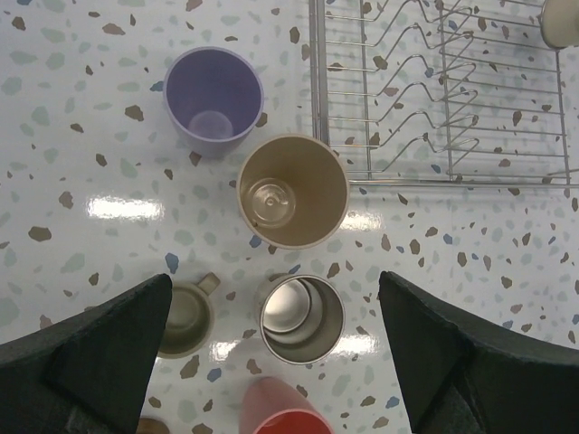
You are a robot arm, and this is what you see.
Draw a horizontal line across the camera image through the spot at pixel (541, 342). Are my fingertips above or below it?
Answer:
above
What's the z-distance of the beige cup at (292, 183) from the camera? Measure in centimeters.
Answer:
37.0 cm
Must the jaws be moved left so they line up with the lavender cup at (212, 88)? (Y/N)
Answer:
Y
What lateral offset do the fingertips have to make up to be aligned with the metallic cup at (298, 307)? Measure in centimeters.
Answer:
1.3 cm right
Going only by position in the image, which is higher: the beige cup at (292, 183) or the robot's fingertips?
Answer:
the beige cup at (292, 183)
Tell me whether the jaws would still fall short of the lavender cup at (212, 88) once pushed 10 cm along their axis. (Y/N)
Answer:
Y
